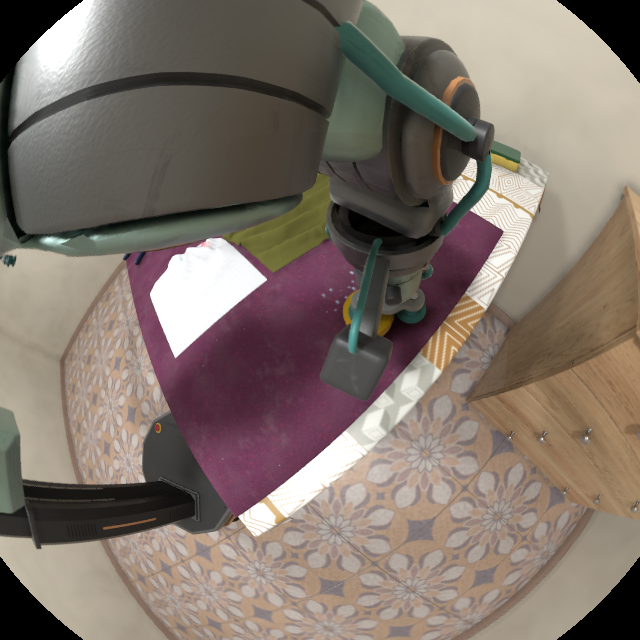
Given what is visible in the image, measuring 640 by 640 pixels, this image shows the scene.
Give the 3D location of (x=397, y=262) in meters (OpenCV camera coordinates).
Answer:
(0.038, -0.028, 0.112)

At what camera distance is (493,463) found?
680 millimetres

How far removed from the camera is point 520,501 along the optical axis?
21.81 inches

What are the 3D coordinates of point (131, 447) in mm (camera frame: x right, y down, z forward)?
(-1267, 857, 1097)

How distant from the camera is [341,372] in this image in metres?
0.096

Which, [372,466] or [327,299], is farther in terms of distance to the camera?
[372,466]

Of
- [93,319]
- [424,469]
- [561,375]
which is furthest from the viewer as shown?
[93,319]

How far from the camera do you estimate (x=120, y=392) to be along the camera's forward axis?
1299 millimetres

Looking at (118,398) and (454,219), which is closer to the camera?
(454,219)

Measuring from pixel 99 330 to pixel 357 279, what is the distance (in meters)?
2.719

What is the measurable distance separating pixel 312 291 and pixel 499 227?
0.299 meters

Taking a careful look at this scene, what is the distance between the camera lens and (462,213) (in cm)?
8.6

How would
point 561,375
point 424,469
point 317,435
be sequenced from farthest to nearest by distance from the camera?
point 424,469 > point 561,375 > point 317,435

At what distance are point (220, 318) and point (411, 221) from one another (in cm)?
28.8

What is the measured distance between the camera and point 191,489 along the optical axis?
688 millimetres

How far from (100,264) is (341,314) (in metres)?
2.839

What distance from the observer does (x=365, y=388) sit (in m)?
0.093

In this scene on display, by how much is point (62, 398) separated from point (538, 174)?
3.782m

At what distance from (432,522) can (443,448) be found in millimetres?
334

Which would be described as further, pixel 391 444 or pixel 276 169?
pixel 391 444

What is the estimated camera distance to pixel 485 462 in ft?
2.279

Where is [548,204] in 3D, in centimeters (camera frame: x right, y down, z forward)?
(62.9, -31.8, 38.8)

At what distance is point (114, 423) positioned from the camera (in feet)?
3.960
